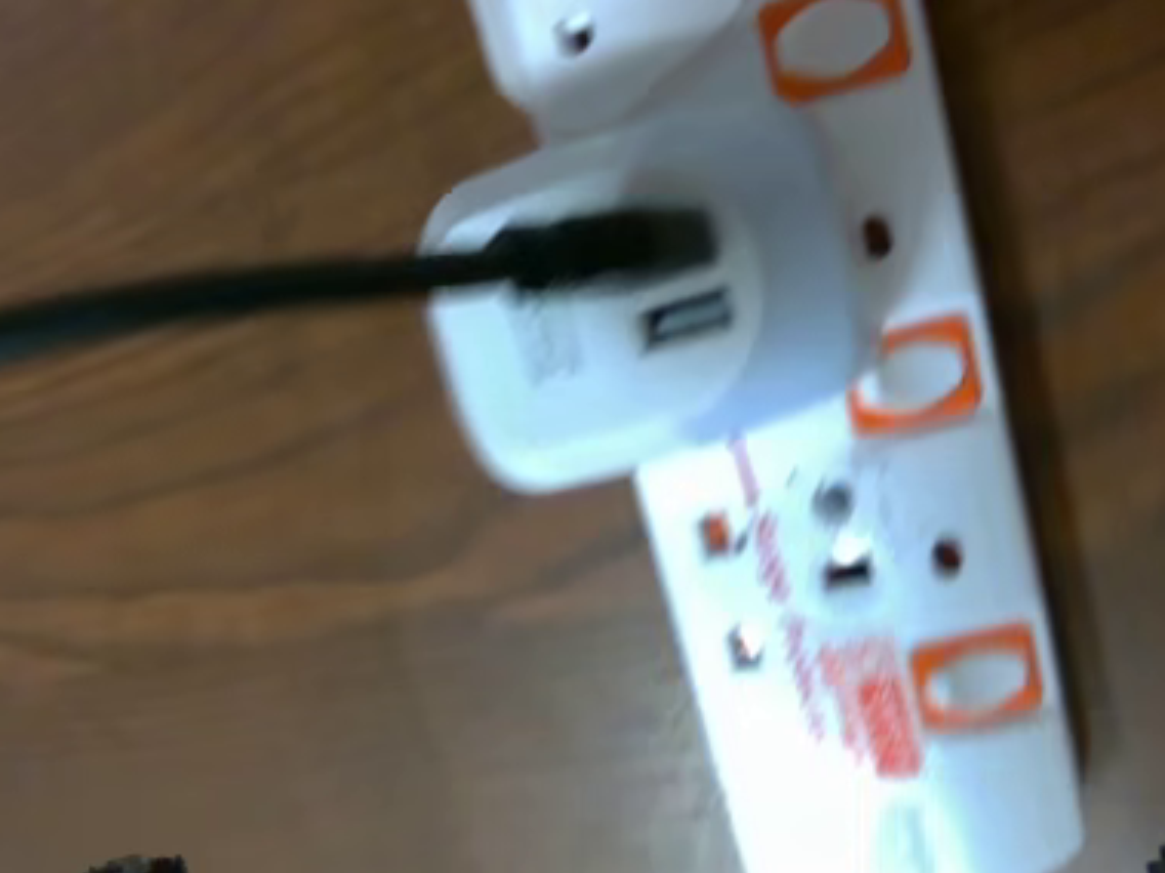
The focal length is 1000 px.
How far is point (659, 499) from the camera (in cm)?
18.7
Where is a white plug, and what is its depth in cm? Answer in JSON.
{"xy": [604, 379], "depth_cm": 14.8}
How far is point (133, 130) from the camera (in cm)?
23.8
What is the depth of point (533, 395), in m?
0.153
